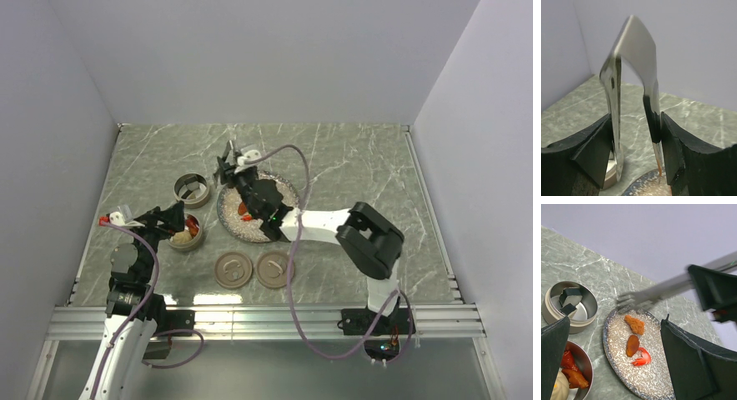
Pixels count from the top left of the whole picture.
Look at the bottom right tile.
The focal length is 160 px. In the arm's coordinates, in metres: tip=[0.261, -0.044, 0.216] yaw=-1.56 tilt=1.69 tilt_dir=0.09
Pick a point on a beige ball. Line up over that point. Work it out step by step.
Beige ball: pixel (560, 387)
Spot straight below the gripper: (549, 389)
Gap right in the picture: about 0.008 m
Gap up in the picture: about -0.009 m
Picture right, in the arm's axes = (cos(yaw), sin(yaw)) = (cos(-1.56), sin(-1.56)) = (0.011, -1.000)
Picture up, in the arm's axes = (-sin(yaw), cos(yaw)) = (1.000, 0.011)
Move = gap right * picture right + gap up * picture up = 0.008 * (0.011, -1.000) + (-0.009) * (1.000, 0.011) = (-0.009, -0.008) m
Target = tip + move = (0.261, -0.044) + (-0.009, -0.008) = (0.252, -0.052) m
Length of the move = sqrt((-0.009)^2 + (-0.008)^2) = 0.012 m
Lined up to begin with (within 0.02 m)? 0.012 < 0.02, so yes
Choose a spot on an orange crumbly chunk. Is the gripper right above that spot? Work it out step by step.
Orange crumbly chunk: pixel (634, 324)
Spot straight below the gripper: (549, 389)
Gap right in the picture: about 0.165 m
Gap up in the picture: about 0.195 m
Picture right, in the arm's axes = (cos(yaw), sin(yaw)) = (cos(-1.56), sin(-1.56)) = (0.011, -1.000)
Picture up, in the arm's axes = (-sin(yaw), cos(yaw)) = (1.000, 0.011)
Move = gap right * picture right + gap up * picture up = 0.165 * (0.011, -1.000) + 0.195 * (1.000, 0.011) = (0.197, -0.163) m
Target = tip + move = (0.261, -0.044) + (0.197, -0.163) = (0.458, -0.207) m
Length of the move = sqrt(0.197^2 + (-0.163)^2) = 0.256 m
Lined up (within 0.02 m)? 0.256 >= 0.02, so no
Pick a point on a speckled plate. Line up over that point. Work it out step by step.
Speckled plate: pixel (654, 383)
Spot straight below the gripper: (549, 389)
Gap right in the picture: about 0.235 m
Gap up in the picture: about 0.058 m
Picture right, in the arm's axes = (cos(yaw), sin(yaw)) = (cos(-1.56), sin(-1.56)) = (0.011, -1.000)
Picture up, in the arm's axes = (-sin(yaw), cos(yaw)) = (1.000, 0.011)
Move = gap right * picture right + gap up * picture up = 0.235 * (0.011, -1.000) + 0.058 * (1.000, 0.011) = (0.061, -0.234) m
Target = tip + move = (0.261, -0.044) + (0.061, -0.234) = (0.322, -0.278) m
Length of the move = sqrt(0.061^2 + (-0.234)^2) = 0.242 m
Lined up to begin with (within 0.02 m)? 0.242 >= 0.02, so no
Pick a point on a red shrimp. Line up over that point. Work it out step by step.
Red shrimp: pixel (644, 356)
Spot straight below the gripper: (549, 389)
Gap right in the picture: about 0.200 m
Gap up in the picture: about 0.114 m
Picture right, in the arm's axes = (cos(yaw), sin(yaw)) = (cos(-1.56), sin(-1.56)) = (0.011, -1.000)
Picture up, in the arm's axes = (-sin(yaw), cos(yaw)) = (1.000, 0.011)
Move = gap right * picture right + gap up * picture up = 0.200 * (0.011, -1.000) + 0.114 * (1.000, 0.011) = (0.116, -0.199) m
Target = tip + move = (0.261, -0.044) + (0.116, -0.199) = (0.377, -0.243) m
Length of the move = sqrt(0.116^2 + (-0.199)^2) = 0.230 m
Lined up to begin with (within 0.02 m)? 0.230 >= 0.02, so no
